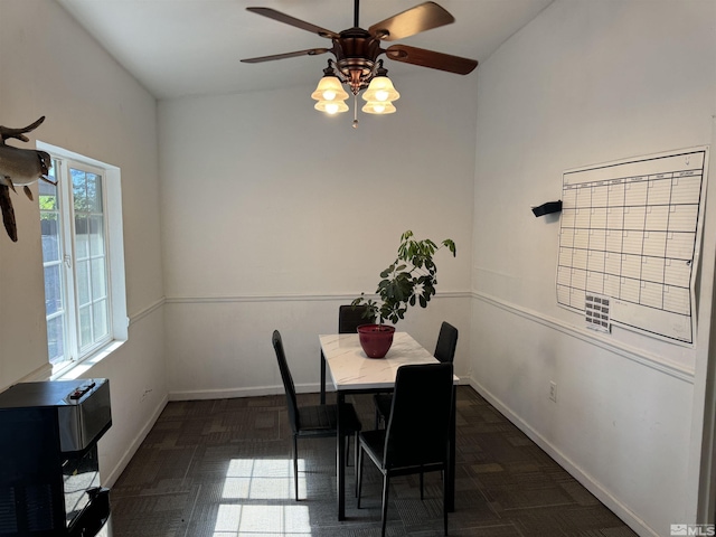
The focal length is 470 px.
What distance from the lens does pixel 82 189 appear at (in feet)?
9.22

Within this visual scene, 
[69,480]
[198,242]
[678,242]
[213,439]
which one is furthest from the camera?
[198,242]

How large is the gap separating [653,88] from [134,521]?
3510 mm

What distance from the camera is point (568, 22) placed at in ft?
9.74

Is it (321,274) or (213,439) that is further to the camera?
(321,274)

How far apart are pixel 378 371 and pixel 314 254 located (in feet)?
6.40

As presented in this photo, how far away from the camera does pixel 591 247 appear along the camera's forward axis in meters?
2.78

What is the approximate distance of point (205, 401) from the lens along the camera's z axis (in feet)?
14.1

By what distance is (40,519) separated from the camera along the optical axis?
1483 millimetres

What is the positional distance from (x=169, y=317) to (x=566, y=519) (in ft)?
11.3

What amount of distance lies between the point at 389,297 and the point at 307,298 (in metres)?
1.80

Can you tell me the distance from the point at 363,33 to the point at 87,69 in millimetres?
1659

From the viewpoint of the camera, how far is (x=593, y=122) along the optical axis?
2766mm

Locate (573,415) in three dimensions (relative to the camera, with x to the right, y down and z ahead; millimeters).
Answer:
(1366, 933, 2979)

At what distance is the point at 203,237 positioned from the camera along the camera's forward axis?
166 inches

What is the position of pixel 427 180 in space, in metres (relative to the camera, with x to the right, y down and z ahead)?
(0.66, -0.83, 4.44)

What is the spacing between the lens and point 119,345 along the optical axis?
3.10 meters

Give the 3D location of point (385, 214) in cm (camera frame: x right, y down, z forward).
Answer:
(26, -51, 442)

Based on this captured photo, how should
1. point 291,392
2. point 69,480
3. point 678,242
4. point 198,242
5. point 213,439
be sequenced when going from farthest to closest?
1. point 198,242
2. point 213,439
3. point 291,392
4. point 678,242
5. point 69,480

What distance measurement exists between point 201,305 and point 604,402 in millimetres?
3268

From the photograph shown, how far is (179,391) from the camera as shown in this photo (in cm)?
431

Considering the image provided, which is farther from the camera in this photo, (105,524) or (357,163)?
(357,163)

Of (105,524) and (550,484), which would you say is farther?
(550,484)
